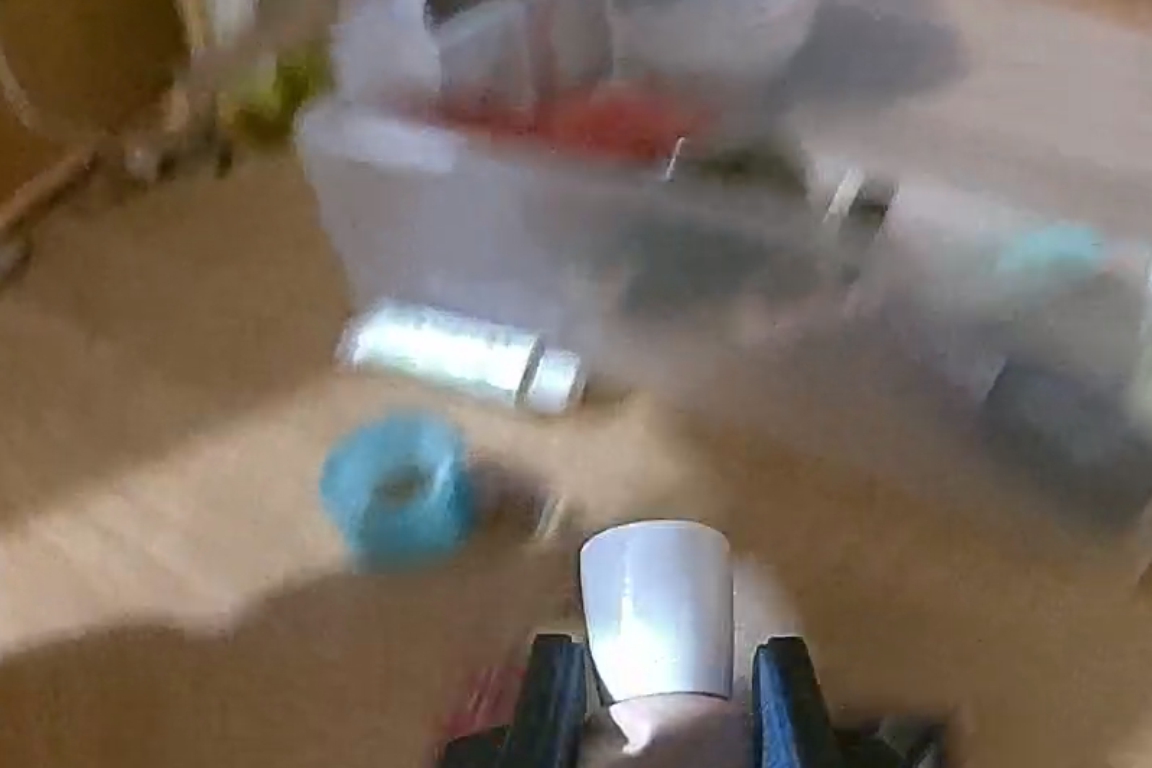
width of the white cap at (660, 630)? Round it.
2 cm
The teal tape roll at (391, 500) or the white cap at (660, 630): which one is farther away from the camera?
the teal tape roll
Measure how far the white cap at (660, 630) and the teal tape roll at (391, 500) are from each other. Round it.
12 cm
